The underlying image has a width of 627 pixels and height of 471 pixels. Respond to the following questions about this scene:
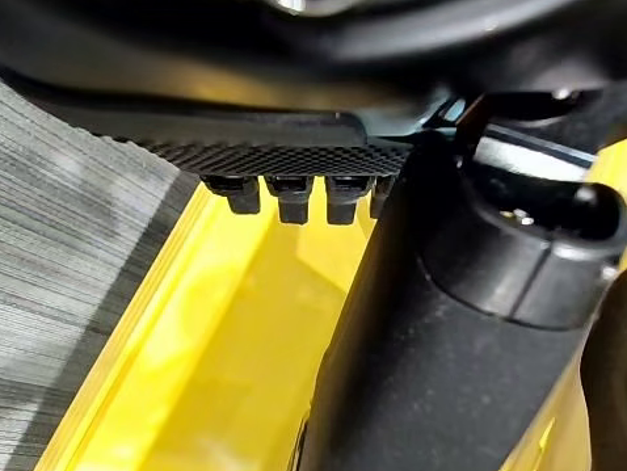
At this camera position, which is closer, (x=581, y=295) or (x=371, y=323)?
(x=581, y=295)

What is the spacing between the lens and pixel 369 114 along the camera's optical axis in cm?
6.3

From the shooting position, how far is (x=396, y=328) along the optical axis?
81 mm

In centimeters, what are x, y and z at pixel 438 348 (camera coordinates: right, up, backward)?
(2.5, -2.2, -7.8)

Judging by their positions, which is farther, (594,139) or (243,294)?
(243,294)

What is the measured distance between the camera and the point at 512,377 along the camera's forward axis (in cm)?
7.5

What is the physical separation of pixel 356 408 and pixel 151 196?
628mm

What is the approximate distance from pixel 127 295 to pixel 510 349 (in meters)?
0.68

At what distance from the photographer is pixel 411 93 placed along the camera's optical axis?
0.06 metres

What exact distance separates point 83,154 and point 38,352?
294 millimetres

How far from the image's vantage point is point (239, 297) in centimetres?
57.2

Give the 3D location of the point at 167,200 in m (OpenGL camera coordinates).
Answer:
(-0.241, 0.058, -0.668)

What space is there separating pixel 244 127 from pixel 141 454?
0.58 metres

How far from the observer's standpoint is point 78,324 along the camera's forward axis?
0.62m

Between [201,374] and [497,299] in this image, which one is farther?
[201,374]

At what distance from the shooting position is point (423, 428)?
3.39 inches

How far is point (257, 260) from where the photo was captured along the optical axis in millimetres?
579

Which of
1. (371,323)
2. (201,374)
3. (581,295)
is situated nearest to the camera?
(581,295)

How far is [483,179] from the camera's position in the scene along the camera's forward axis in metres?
0.07

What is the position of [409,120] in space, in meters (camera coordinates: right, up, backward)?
(0.015, 0.018, -0.064)

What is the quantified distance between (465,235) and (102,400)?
0.53 m

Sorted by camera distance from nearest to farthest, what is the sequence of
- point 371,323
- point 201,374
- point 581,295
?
point 581,295 → point 371,323 → point 201,374

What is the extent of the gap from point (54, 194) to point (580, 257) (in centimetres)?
64.1
